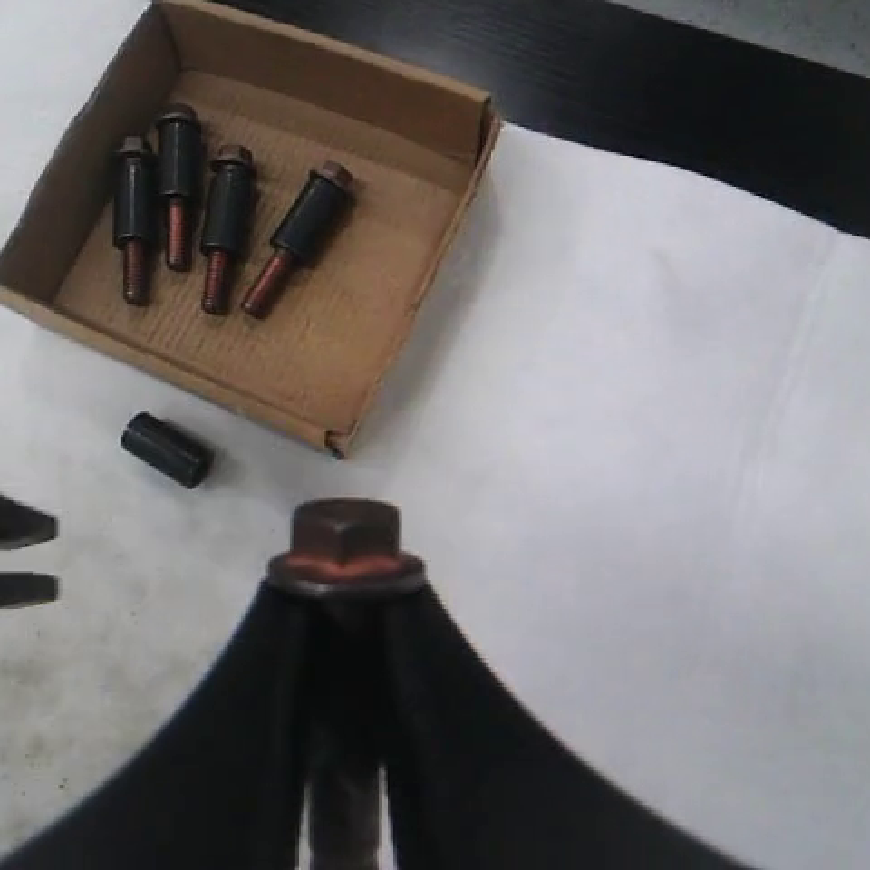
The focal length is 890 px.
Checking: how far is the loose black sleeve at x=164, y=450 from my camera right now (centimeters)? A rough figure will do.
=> 35 centimeters
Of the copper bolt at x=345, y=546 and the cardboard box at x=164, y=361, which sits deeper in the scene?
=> the cardboard box
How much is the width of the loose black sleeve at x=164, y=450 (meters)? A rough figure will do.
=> 0.02 meters
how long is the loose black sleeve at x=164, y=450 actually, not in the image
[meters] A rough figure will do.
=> 0.04 meters
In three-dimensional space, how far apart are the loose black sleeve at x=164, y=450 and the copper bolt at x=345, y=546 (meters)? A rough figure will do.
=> 0.26 meters
